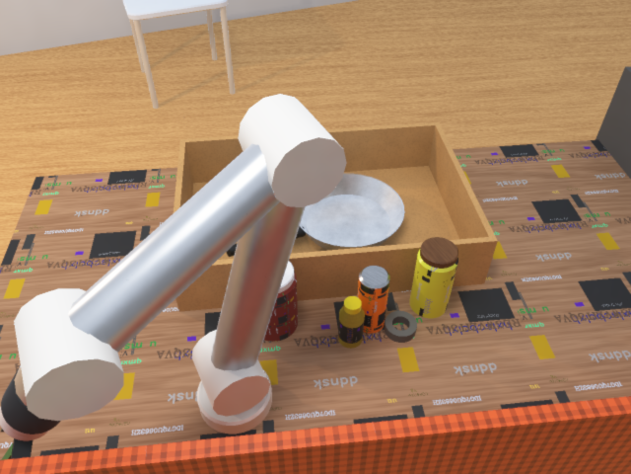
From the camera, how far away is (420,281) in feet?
3.317

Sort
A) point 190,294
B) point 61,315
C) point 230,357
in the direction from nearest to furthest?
point 61,315 → point 230,357 → point 190,294

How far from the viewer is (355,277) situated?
1.072 m

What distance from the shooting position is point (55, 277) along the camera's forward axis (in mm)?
1144

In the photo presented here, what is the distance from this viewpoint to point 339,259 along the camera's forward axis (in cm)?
103.1

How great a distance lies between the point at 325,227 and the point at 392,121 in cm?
153.3

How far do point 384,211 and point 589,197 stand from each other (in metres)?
0.487

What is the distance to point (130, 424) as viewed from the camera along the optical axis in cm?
91.7

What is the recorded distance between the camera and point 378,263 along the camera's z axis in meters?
1.051

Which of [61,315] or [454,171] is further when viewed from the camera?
[454,171]

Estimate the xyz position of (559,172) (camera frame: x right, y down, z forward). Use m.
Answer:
(0.597, -0.158, 1.388)

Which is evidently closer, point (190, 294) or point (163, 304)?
point (163, 304)

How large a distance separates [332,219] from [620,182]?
70.8 cm

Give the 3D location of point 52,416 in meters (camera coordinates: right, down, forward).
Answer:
(-0.264, 0.180, 0.569)

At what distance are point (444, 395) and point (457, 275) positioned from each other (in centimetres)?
25.0

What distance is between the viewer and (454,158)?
1.229 metres

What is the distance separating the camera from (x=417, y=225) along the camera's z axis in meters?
1.248
